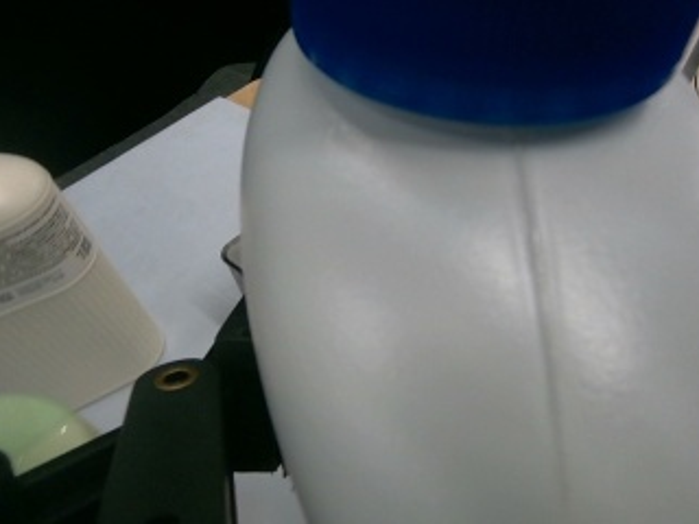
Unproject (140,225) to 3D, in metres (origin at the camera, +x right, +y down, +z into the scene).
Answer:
(-0.196, -0.034, 0.467)

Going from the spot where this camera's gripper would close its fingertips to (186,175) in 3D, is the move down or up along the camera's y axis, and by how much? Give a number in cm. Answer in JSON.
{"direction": "up", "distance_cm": 9.6}

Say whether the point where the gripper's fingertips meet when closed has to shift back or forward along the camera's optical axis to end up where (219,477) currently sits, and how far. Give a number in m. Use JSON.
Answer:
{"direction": "back", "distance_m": 0.050}

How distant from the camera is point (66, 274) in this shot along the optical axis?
0.902 ft

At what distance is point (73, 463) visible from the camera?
77mm

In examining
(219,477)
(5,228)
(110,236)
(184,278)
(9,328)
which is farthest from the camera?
(110,236)

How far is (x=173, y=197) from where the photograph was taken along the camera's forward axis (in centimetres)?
48.9

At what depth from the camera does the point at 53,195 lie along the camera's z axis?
0.259 metres

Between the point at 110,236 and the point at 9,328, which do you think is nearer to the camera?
the point at 9,328

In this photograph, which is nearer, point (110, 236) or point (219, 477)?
point (219, 477)

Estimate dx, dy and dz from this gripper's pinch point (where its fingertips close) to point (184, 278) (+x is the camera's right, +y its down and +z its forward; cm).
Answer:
(-15.9, 0.8, 31.1)

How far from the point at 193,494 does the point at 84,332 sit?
292 millimetres

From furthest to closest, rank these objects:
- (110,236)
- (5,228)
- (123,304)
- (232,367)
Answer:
(110,236) > (123,304) > (5,228) > (232,367)

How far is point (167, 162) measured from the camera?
0.524 metres

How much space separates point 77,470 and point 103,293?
0.254m

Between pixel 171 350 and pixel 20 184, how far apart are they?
0.172 metres

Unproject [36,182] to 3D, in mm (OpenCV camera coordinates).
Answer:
(-157, -40, 253)

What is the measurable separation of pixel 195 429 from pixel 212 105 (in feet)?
1.889

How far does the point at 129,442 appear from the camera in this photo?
0.067m

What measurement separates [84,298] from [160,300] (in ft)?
0.384

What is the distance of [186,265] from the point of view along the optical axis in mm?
432

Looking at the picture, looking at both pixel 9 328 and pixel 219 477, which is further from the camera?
pixel 9 328

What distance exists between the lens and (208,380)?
0.079 meters

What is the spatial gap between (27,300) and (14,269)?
2.3 cm

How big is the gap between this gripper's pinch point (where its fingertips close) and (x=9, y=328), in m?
0.270

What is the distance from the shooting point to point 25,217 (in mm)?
248

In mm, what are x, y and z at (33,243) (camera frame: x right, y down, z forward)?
(-160, -10, 255)
